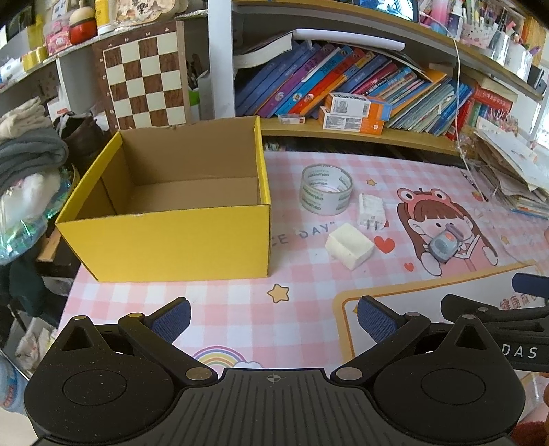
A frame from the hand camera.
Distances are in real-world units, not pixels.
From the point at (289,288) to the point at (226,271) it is 7.7 cm.
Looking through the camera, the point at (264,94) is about 50.6 cm away.
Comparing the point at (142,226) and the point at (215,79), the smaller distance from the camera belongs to the point at (142,226).
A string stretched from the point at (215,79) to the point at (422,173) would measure 48.3 cm.
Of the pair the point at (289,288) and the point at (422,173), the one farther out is the point at (422,173).
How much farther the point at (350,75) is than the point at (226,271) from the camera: 18.4 cm.
